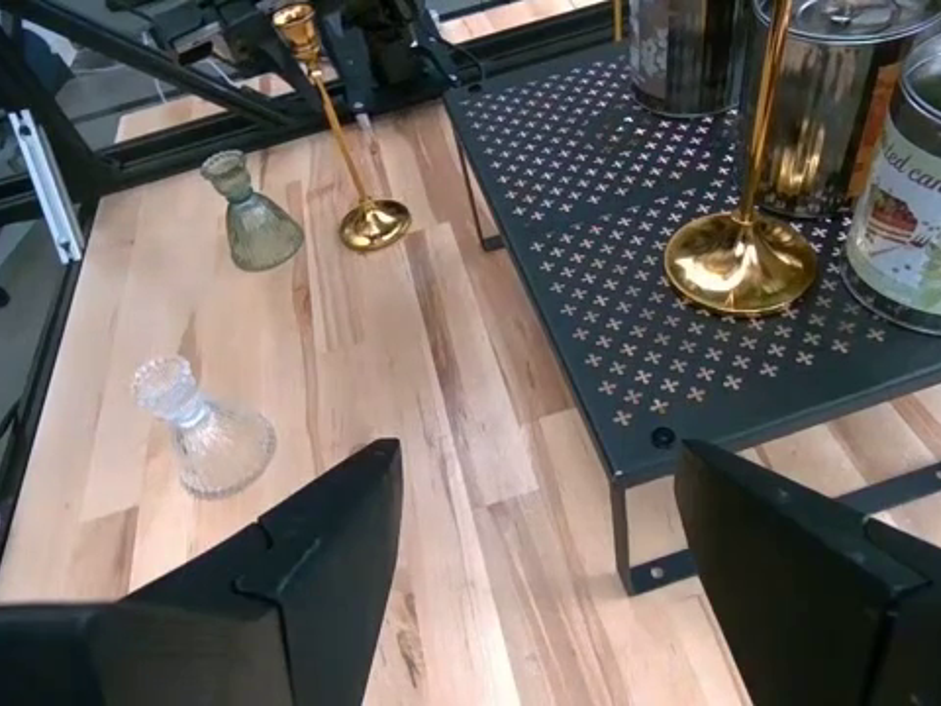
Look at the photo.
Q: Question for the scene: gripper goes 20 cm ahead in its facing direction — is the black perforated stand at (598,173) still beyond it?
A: Yes
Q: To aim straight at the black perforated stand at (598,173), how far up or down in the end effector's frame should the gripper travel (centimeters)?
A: up: 2.6
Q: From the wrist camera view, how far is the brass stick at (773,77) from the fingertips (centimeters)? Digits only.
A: 19.5
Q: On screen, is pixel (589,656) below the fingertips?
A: Yes
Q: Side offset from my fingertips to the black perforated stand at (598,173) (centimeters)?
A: right: 5.0
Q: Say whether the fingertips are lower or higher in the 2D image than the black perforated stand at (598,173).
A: Lower
